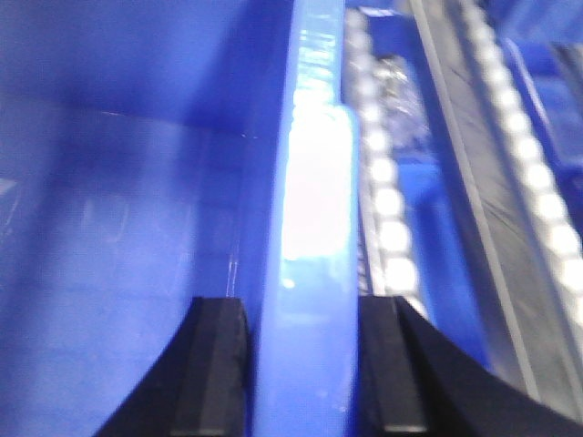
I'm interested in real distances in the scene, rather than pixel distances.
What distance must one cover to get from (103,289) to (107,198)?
0.06m

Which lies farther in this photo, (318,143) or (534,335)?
(534,335)

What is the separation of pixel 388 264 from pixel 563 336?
130 mm

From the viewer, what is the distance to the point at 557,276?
1.157 ft

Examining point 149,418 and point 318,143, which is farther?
point 318,143

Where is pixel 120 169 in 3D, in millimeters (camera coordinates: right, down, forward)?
(-110, -23, 292)

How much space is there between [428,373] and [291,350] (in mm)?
32

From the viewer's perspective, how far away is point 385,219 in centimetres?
38.4

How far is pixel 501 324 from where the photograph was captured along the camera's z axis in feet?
1.06

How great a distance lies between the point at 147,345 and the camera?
0.833 ft

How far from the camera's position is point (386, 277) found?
0.36 meters

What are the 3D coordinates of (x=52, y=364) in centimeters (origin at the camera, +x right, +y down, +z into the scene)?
(-12.7, 8.5, 24.1)

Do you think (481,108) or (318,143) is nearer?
(318,143)

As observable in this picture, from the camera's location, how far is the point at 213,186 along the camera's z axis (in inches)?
12.08

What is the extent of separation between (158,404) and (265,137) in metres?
0.13

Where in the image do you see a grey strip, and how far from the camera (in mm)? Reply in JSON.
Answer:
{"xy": [483, 181], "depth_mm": 394}

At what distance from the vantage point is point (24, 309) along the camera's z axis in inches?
10.21

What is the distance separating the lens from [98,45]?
0.848 feet
